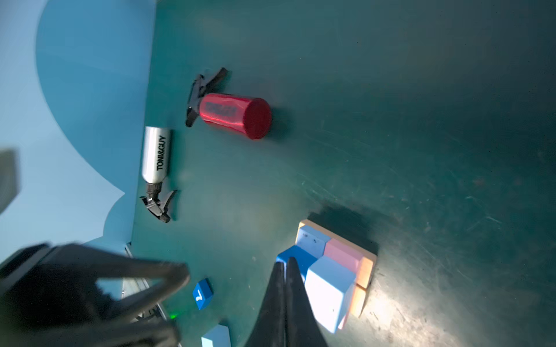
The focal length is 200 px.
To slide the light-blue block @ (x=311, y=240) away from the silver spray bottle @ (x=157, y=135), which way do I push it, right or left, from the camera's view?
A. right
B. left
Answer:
A. right
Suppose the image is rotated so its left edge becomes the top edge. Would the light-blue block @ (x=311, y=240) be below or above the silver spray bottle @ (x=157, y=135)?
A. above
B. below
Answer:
B. below
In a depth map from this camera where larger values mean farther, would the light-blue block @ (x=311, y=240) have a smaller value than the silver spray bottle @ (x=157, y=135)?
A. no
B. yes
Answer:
B. yes
